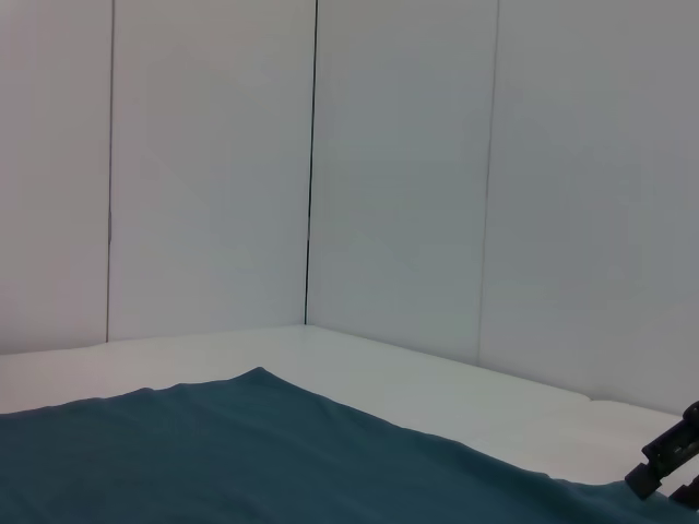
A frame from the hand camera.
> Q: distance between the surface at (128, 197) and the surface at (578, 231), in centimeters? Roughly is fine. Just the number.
65
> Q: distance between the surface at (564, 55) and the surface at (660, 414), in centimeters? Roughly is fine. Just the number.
48
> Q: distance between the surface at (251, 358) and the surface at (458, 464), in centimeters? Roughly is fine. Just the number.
45
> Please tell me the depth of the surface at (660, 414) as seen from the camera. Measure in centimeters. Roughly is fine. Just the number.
80
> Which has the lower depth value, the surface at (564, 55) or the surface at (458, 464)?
surface at (458, 464)
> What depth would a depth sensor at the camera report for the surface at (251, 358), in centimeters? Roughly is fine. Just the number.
96
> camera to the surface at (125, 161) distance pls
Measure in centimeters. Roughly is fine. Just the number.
101
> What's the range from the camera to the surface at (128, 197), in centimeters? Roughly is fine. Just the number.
102
